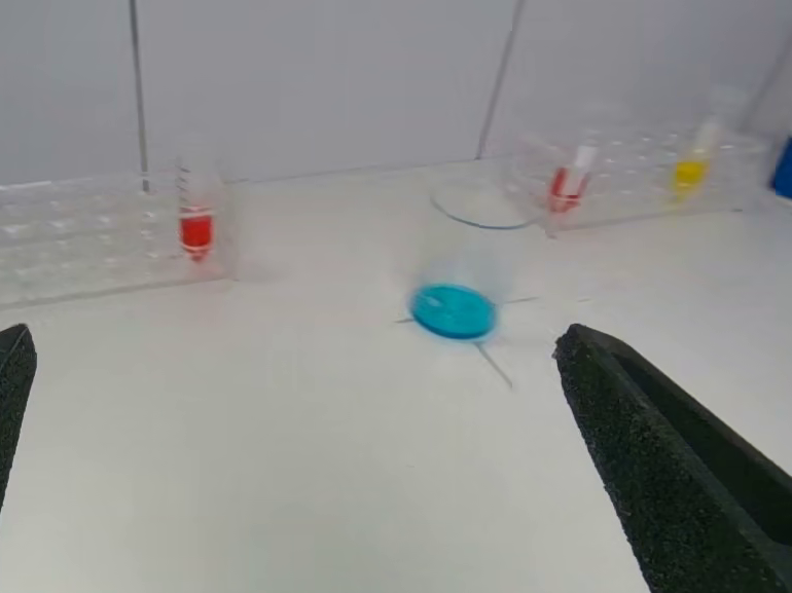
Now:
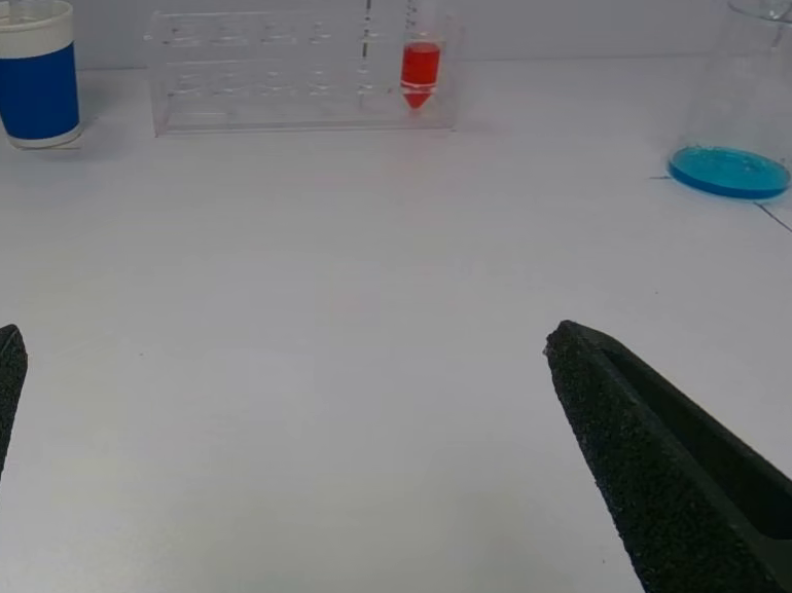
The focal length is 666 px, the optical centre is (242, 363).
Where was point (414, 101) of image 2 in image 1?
[196, 259]
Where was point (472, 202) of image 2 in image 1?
[257, 373]
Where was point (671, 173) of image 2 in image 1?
[410, 315]
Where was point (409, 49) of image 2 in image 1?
[185, 220]
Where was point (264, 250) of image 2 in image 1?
[78, 462]
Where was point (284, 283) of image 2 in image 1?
[101, 502]
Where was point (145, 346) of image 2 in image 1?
out of view
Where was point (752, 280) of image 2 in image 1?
[475, 430]
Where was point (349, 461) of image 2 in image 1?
out of view
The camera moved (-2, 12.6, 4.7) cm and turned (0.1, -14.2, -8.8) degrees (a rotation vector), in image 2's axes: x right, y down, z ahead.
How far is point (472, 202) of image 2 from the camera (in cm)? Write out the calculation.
In image 1: (257, 373)
Lens distortion: small
Without the rotation = (257, 373) rotated by (-0.1, 14.2, 8.8) degrees = (424, 390)
Disparity in y = 390 - 202 = 188 px
Pixels from centre = 390 - 363 = 27 px
Depth = (focal length * move down - pixels from centre * move ahead) / disparity = (666 * 12.6 - 27 * 4.7) / 188 = (8391.6 - 126.9) / 188 = 8264.7 / 188 = 44.0 cm
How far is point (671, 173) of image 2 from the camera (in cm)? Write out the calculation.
In image 1: (410, 315)
Lens distortion: small
Without the rotation = (410, 315) rotated by (-0.1, 14.2, 8.8) degrees = (607, 354)
Disparity in y = 354 - 173 = 181 px
Pixels from centre = 354 - 363 = -9 px
Depth = (focal length * move down - pixels from centre * move ahead) / disparity = (666 * 12.6 - (-9) * 4.7) / 181 = (8391.6 - (-42.3)) / 181 = 8433.9 / 181 = 46.6 cm
